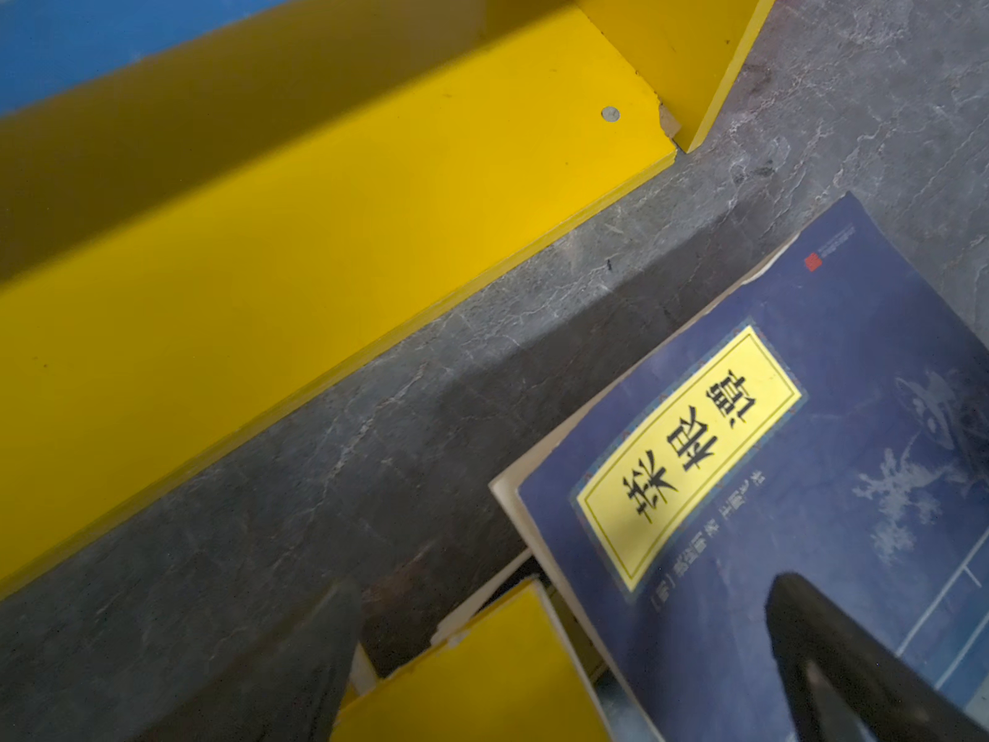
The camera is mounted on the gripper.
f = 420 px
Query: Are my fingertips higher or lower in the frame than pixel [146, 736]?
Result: Higher
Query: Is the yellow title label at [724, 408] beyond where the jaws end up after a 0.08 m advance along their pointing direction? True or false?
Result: False
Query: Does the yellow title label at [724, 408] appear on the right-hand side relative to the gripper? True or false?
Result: True
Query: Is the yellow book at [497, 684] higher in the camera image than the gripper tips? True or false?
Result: False
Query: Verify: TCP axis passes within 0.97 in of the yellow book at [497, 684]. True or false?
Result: False
